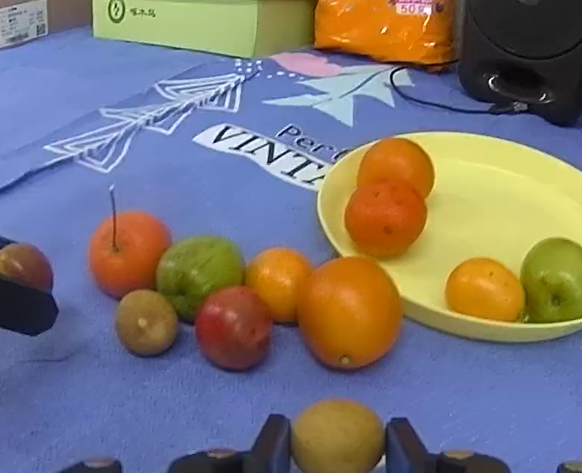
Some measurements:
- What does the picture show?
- Assorted fruit sits on a blue cloth and a yellow plate, with a robot gripper at the bottom edge and a box, an orange package and a black speaker-like device behind.
- Compute the depth of the large orange at (x=348, y=311) in camera coordinates. Give it in meters.
- 0.201 m
- Can you tell if the surface at (x=183, y=252) is more than 0.3 m away from the camera? Answer yes or no.
- no
- From where the camera is, is the surface at (x=113, y=353) the more distant one compared to the surface at (x=231, y=226)? Answer yes or no.
- no
- In terms of distance from the camera, does the surface at (x=413, y=319) exceed the surface at (x=13, y=392)? Answer yes or no.
- yes
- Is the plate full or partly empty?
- Partly empty
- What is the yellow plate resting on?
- A blue cloth
